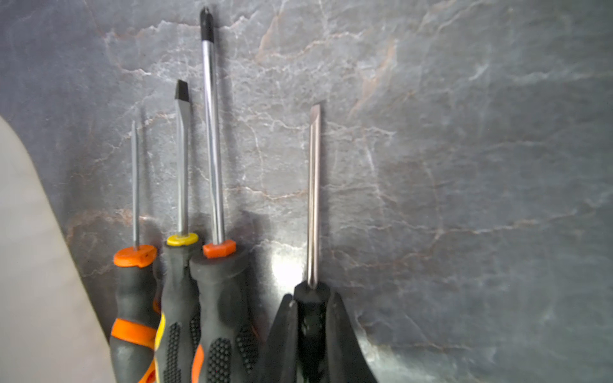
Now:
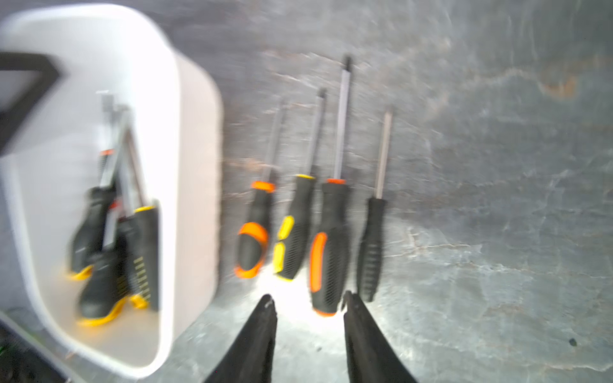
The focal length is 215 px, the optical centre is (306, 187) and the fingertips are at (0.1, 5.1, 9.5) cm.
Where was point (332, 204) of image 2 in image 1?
[210, 297]
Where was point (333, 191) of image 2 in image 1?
[209, 274]
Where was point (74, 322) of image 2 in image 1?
out of view
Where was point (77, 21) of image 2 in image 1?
out of view
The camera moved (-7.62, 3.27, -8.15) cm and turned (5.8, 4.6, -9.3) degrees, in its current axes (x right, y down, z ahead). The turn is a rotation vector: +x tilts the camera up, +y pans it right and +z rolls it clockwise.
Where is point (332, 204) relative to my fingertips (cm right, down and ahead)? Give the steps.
Same point in image 1: (210, 297)
Lens distortion: small
Without the rotation = (210, 297) rotated by (-5.8, -4.6, 9.3) degrees = (162, 311)
Parallax in x = 162 − 332 = -170 px
Pixels from centre = 162 − 306 = -144 px
Depth = (focal length × move right − pixels from centre × move ahead) ÷ parallax = (215 × (-7.62) − (-144) × (-8.15)) ÷ (-170) = (-1638.3 − 1173.6) ÷ (-170) = -2811.9 ÷ (-170) = 16.5 cm
Right of the camera = (x − centre x) × depth ÷ focal length = (332 − 306) × 16.5 ÷ 215 = 2.0 cm
Down from the camera = (y − centre y) × depth ÷ focal length = (204 − 187) × 16.5 ÷ 215 = 1.3 cm
From the fingertips = (right, down, depth) − fingertips = (2.0, 1.3, 16.5) − (0.1, 5.1, 9.5) = (1.9, -3.8, 7.0) cm
Between the fingers? no
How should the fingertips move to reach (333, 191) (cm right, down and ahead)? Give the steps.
Same point in image 1: (209, 274)
Lens distortion: small
Without the rotation = (209, 274) rotated by (-5.8, -4.6, 9.3) degrees = (166, 285)
Parallax in x = 166 − 333 = -167 px
Pixels from centre = 166 − 306 = -140 px
Depth = (focal length × move right − pixels from centre × move ahead) ÷ parallax = (215 × (-7.62) − (-140) × (-8.15)) ÷ (-167) = (-1638.3 − 1141) ÷ (-167) = -2779.3 ÷ (-167) = 16.6 cm
Right of the camera = (x − centre x) × depth ÷ focal length = (333 − 306) × 16.6 ÷ 215 = 2.1 cm
Down from the camera = (y − centre y) × depth ÷ focal length = (191 − 187) × 16.6 ÷ 215 = 0.3 cm
From the fingertips = (right, down, depth) − fingertips = (2.1, 0.3, 16.6) − (0.1, 5.1, 9.5) = (2.0, -4.8, 7.1) cm
Between the fingers? no
